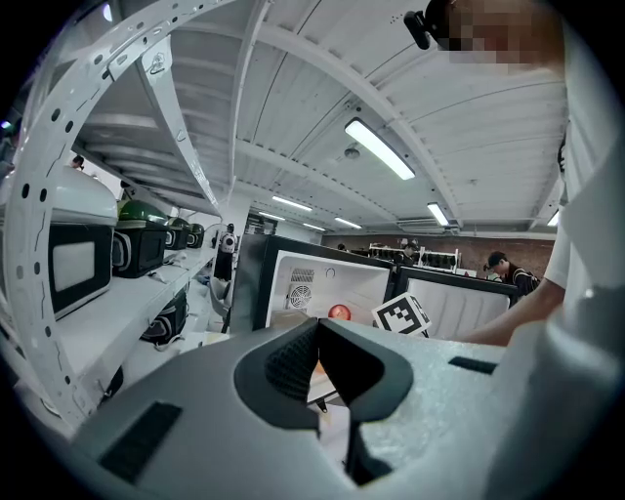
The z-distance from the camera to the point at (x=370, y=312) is forty-six centimetres.
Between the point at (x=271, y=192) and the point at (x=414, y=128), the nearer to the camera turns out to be the point at (x=414, y=128).
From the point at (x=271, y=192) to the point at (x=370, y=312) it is four hundred thirty-eight centimetres.
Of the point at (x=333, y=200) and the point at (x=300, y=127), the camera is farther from the point at (x=333, y=200).
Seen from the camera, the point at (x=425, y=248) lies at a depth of three hundred seventy-six centimetres.
